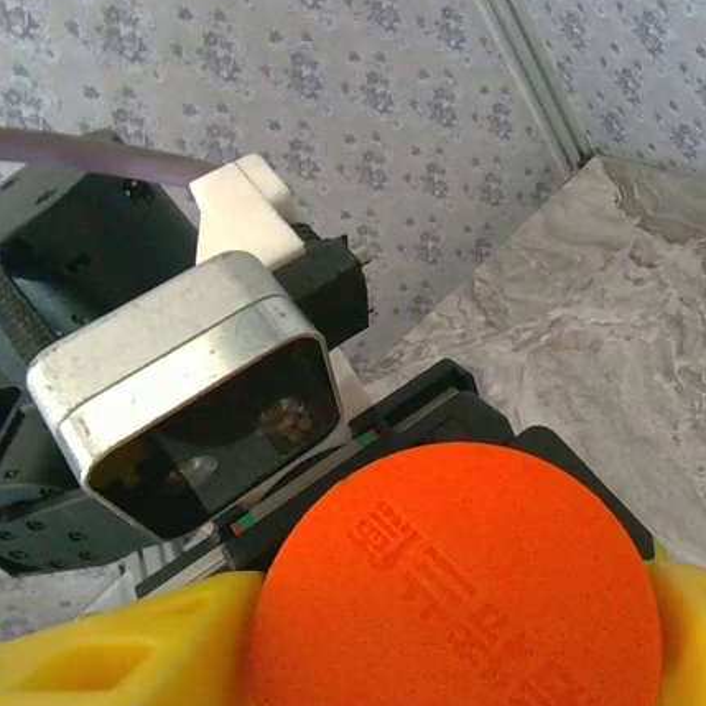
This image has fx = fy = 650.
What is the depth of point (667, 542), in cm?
47.1
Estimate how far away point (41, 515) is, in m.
0.176
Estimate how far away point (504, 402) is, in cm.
64.2
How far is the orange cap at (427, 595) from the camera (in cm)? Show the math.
Physical size ≈ 4.6 cm
Opposite edges: (262, 595), (652, 595)
Size in the image = 652 - 262 = 390 px
Distance = focal length × physical size / size in the image = 650 × 4.6 / 390 = 7.7 cm
